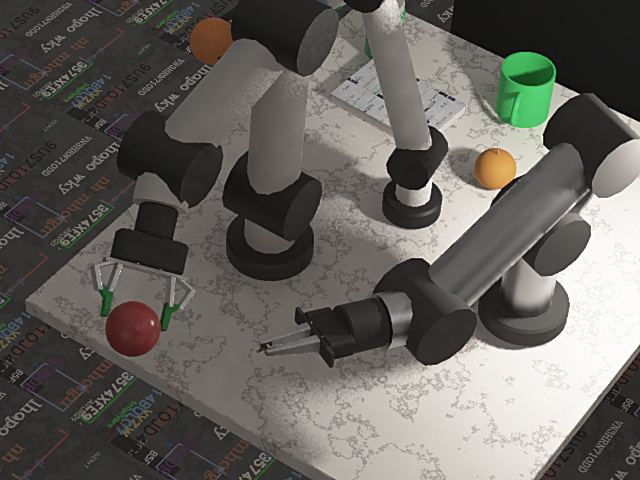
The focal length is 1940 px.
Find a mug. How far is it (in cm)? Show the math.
Position in the image: (525, 89)
Endpoints: (518, 127), (531, 53)
Apparent span = sqrt((531 - 518)**2 + (127 - 53)**2) = 75 px
Actual span ~ 12.5 cm
Distance from the camera = focal length * actual span / apparent span = 1940 * 12.5 / 75 = 323.3 cm
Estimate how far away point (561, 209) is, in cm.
270.4
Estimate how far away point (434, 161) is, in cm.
296.4
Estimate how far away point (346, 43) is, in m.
3.352
